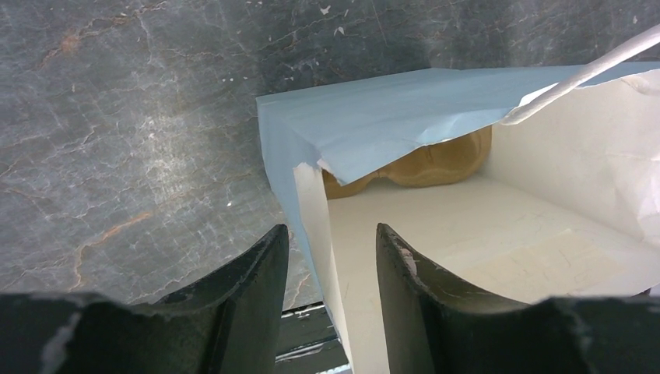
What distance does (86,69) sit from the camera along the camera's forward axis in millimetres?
296

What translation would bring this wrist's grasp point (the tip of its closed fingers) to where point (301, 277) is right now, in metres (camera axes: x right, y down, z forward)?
(-0.042, 0.096, 0.282)

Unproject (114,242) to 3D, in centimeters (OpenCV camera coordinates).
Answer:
(-23.1, 5.7, 34.9)

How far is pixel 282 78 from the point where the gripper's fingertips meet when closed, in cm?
24.6

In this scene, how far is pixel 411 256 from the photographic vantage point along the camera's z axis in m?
0.10

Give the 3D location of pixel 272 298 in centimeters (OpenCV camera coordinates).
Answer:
(-2.0, 3.5, 10.6)

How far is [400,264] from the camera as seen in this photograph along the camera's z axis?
0.10 metres

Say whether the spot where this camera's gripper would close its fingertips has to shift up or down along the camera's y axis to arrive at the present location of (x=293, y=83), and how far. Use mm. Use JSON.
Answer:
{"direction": "up", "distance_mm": 128}

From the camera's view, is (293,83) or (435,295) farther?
(293,83)

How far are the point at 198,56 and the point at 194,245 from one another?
199 millimetres

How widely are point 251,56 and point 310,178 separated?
0.835 ft

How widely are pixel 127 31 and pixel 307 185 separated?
0.919ft

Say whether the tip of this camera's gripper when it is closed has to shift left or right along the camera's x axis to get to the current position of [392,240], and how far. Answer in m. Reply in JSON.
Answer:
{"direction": "right", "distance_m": 0.022}

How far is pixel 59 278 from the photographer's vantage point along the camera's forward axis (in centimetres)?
34.3

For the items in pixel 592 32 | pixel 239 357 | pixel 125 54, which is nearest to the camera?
pixel 239 357

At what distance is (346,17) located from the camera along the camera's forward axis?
1.148 ft

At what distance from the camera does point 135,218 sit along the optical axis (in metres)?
0.35

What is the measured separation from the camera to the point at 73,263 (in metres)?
0.34

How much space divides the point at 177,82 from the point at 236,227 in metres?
0.16

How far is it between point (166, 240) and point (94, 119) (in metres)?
0.14

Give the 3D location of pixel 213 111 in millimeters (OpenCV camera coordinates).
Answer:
(-123, -77, 339)

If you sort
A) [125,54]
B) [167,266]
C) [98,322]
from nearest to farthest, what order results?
[98,322] < [125,54] < [167,266]

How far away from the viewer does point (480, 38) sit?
40.4 cm

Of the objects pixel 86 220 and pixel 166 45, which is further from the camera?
pixel 86 220

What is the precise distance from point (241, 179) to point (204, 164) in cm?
4.2

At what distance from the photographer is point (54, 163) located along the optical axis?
310 mm

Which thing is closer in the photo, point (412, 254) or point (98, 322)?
point (98, 322)
